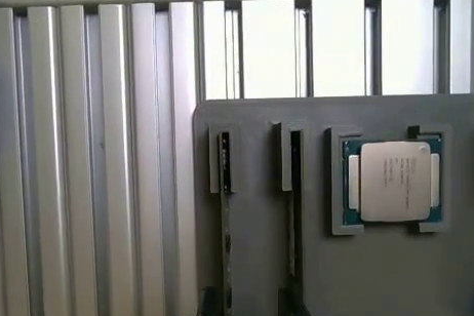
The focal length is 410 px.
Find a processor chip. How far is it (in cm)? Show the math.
Pixel: (396, 194)
Opposite edges: (396, 142), (396, 221)
Apparent size = 221 - 142 = 79 px
Physical size ≈ 4.2 cm
Distance = focal length * physical size / apparent size = 410 * 4.2 / 79 = 21.8 cm
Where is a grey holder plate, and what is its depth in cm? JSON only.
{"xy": [387, 279], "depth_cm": 23.1}
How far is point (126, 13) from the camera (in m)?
0.233
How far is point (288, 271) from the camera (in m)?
0.230
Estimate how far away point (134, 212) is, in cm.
23.7
